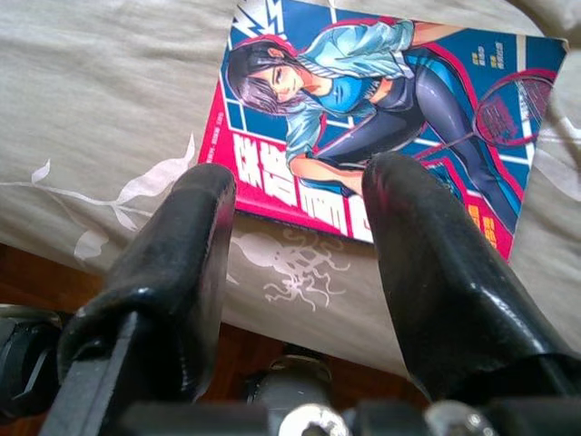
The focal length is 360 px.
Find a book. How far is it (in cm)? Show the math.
Location: (325, 88)
Opposite edges: (212, 103), (534, 151)
Size in pixels = √((534 − 212)² + (151 − 103)²) = 326 px
Real size ≈ 21.4 cm
Depth = focal length × real size ÷ size in pixels = 360 × 21.4 ÷ 326 = 23.6 cm
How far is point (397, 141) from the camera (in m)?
0.238
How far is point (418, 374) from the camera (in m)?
0.072
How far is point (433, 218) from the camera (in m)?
0.065
